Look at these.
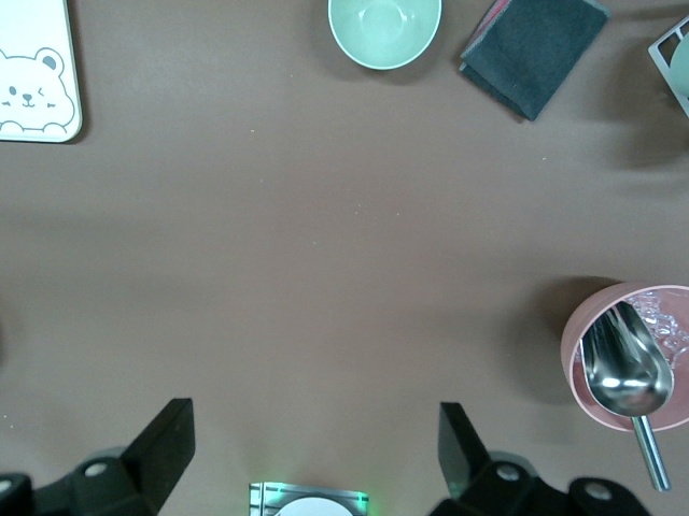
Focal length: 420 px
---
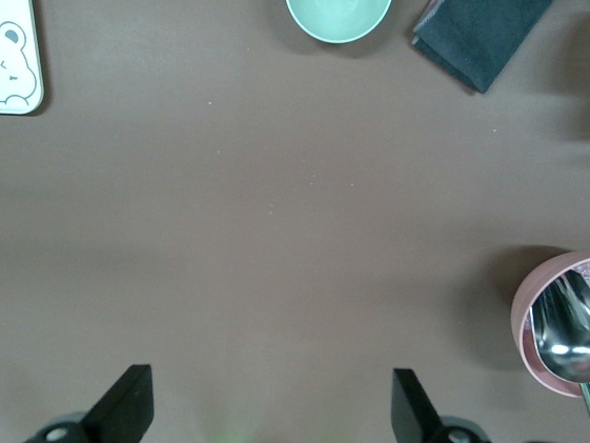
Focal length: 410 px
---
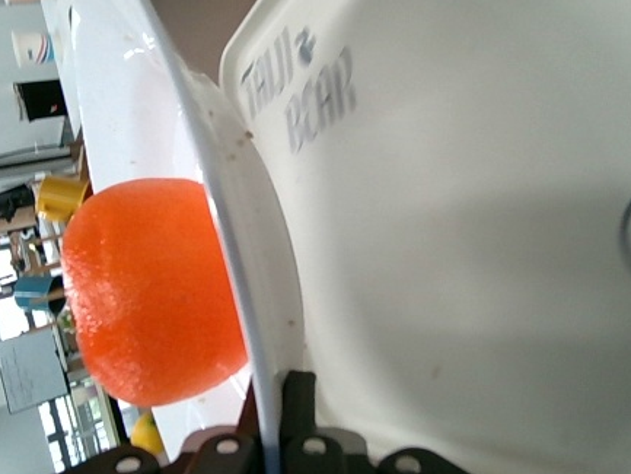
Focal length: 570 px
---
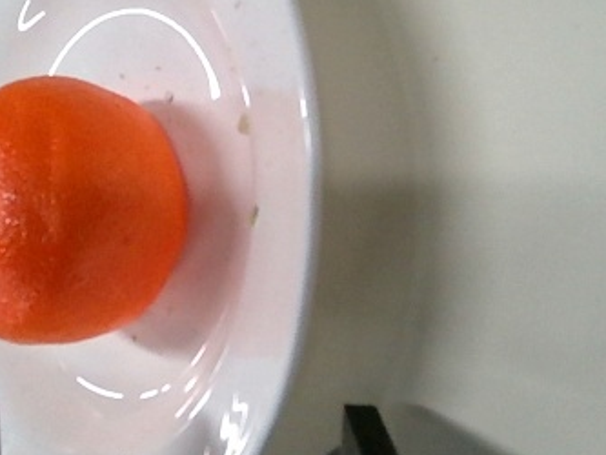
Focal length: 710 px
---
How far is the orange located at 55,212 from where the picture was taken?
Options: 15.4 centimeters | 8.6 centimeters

15.4 centimeters

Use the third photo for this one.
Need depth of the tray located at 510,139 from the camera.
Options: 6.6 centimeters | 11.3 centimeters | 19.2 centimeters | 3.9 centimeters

19.2 centimeters

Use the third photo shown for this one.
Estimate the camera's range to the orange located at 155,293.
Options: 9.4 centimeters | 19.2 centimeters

19.2 centimeters

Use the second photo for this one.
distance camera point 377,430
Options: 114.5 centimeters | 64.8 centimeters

64.8 centimeters

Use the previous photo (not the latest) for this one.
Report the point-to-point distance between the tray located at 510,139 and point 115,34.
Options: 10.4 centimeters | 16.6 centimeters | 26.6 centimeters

16.6 centimeters

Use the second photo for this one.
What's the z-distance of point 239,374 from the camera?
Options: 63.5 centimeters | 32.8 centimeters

63.5 centimeters

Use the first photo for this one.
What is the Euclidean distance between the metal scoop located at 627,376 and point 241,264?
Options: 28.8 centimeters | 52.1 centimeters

52.1 centimeters

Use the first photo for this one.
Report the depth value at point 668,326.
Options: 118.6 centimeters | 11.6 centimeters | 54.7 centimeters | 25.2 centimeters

54.7 centimeters

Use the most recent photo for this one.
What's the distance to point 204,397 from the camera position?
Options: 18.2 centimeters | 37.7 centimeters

18.2 centimeters

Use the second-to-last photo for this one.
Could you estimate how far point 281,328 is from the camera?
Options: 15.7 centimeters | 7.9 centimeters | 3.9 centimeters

15.7 centimeters

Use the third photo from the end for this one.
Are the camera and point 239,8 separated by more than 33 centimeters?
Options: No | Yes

Yes

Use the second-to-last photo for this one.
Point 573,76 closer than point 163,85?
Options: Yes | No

Yes

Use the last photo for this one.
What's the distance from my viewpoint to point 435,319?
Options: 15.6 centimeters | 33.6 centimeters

15.6 centimeters

